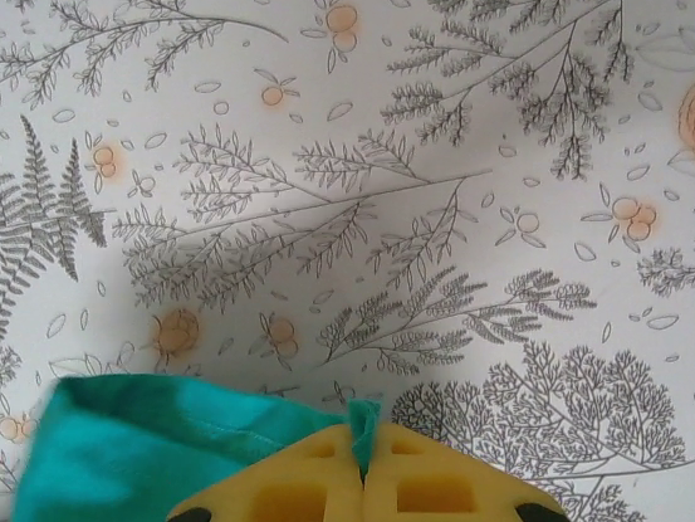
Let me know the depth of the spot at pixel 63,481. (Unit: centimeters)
19.6
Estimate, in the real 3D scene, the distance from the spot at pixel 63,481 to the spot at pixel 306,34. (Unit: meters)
0.207
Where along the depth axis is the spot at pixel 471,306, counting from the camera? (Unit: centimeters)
19.1
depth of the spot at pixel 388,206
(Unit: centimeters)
19.7
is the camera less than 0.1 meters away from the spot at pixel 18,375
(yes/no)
no
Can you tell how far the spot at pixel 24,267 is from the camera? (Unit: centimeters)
21.7
